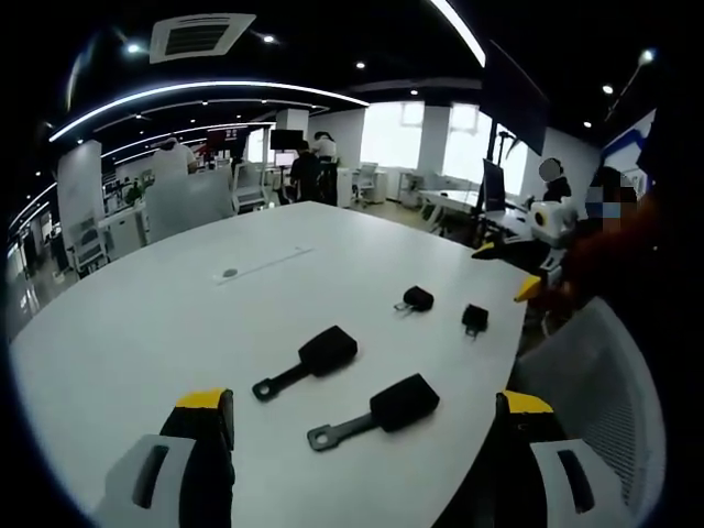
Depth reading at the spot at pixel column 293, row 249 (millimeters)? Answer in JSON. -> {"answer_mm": 665}
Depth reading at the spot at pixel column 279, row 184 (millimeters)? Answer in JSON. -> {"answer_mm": 3522}
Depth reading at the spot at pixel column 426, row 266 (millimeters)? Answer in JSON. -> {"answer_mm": 617}
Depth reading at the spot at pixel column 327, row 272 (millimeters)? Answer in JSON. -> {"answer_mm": 553}
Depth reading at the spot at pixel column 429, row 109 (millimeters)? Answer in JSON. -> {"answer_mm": 3883}
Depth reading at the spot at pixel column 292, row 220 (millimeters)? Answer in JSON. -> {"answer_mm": 925}
